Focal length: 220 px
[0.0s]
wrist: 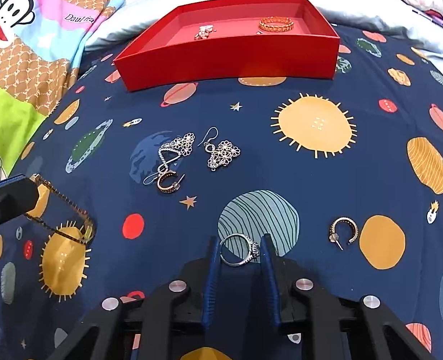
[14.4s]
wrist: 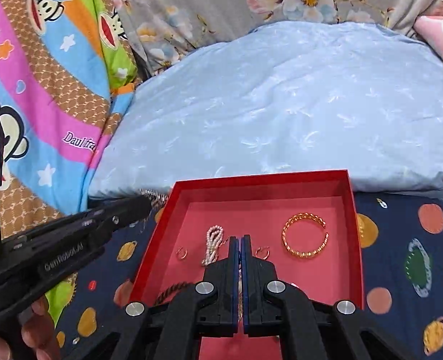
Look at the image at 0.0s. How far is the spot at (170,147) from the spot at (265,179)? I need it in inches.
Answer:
3.2 in
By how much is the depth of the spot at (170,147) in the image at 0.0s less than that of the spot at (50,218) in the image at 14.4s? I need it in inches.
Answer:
8.8 in
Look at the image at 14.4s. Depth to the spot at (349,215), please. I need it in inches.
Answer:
8.6 in
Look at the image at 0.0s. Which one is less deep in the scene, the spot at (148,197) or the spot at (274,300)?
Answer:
The spot at (274,300)
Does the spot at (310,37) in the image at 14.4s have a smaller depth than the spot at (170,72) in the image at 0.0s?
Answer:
Nope
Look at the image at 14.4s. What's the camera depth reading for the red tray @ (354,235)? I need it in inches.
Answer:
7.6 in
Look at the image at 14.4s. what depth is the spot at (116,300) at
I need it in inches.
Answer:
10.8 in
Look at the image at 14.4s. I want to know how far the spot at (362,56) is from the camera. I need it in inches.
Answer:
19.6 in
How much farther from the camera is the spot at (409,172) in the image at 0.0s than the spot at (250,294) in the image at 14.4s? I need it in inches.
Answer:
2.1 in
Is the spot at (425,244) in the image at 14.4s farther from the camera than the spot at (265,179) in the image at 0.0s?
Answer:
Yep
